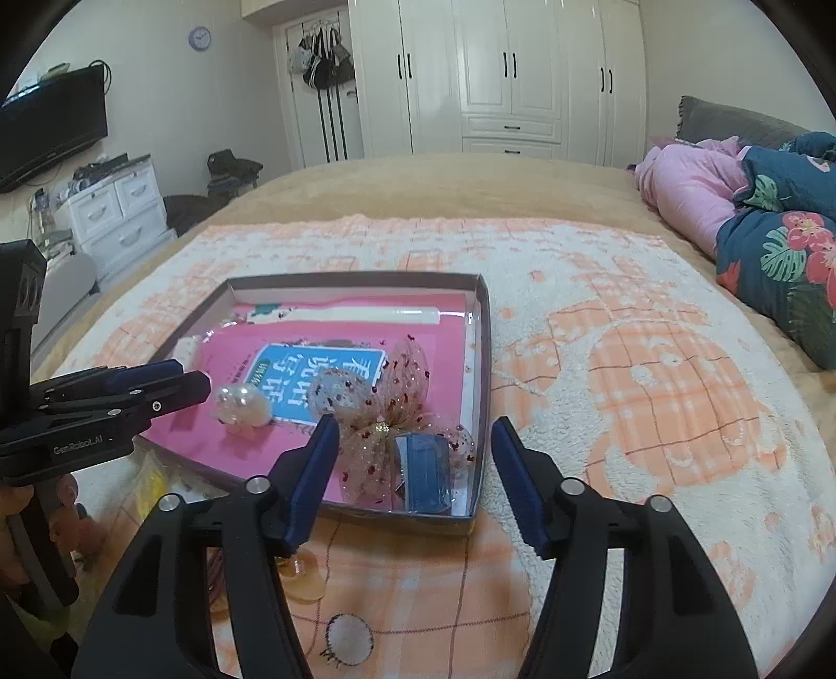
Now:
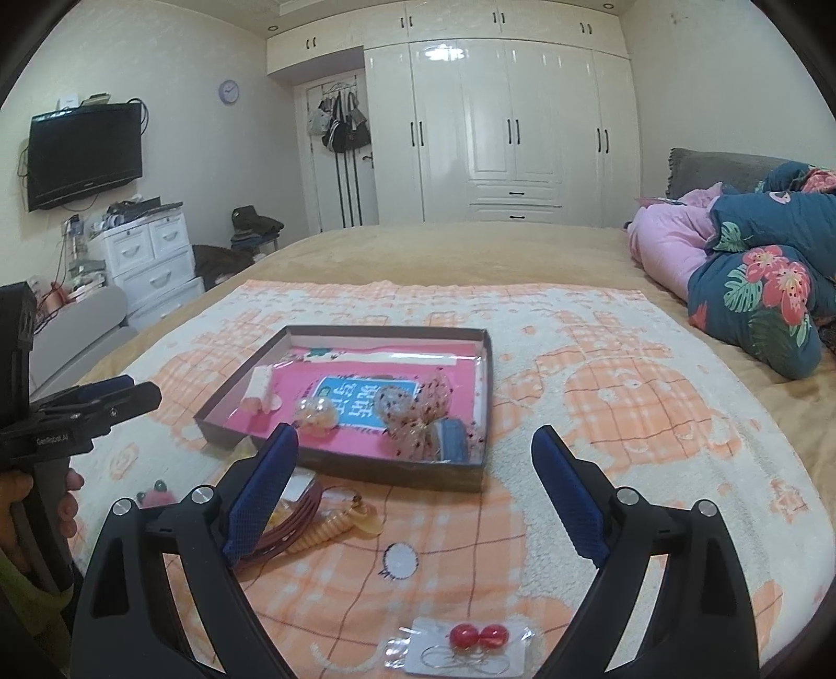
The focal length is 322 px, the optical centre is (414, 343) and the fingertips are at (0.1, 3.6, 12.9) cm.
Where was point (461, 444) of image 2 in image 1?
[437, 475]
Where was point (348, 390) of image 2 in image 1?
[291, 365]
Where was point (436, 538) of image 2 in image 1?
[399, 611]
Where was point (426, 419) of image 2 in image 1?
[390, 417]
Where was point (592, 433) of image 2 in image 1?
[628, 437]
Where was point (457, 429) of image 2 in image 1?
[431, 452]
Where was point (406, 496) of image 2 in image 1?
[357, 541]
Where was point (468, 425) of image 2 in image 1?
[452, 431]
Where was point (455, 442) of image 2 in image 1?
[427, 474]
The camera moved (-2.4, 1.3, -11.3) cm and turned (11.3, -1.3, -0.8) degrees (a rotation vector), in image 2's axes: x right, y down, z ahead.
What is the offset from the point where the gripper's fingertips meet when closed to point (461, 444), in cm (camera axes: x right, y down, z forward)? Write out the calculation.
In image 1: (437, 475)
Lens distortion: small
Without the rotation = (437, 475) rotated by (-11.3, 1.3, 0.8) degrees = (445, 558)
Shift in y = 558 − 444 = 114 px
Pixels from centre = 558 − 343 = 215 px
Depth = (focal length × move down − pixels from centre × move ahead) / shift = (322 × 1.3 − 215 × (-11.3)) / 114 = (418.6 − (-2429.5)) / 114 = 2848.1 / 114 = 25.0 cm
Right of the camera ≈ 3.8 cm
Down from the camera ≈ 8.2 cm
From the fingertips = (right, down, depth) − fingertips = (3.8, 8.2, 25.0) − (0.1, 3.6, 12.9) = (3.7, 4.6, 12.1) cm
Between the fingers? no
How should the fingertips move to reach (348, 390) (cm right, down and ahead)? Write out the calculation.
In image 1: (291, 365)
Lens distortion: too large to triangulate
Depth ≈ 37.1 cm
Right of the camera ≈ -7.8 cm
Down from the camera ≈ 5.6 cm
From the fingertips = (right, down, depth) − fingertips = (-7.8, 5.6, 37.1) − (0.1, 3.6, 12.9) = (-7.9, 2.0, 24.2) cm
Between the fingers? no
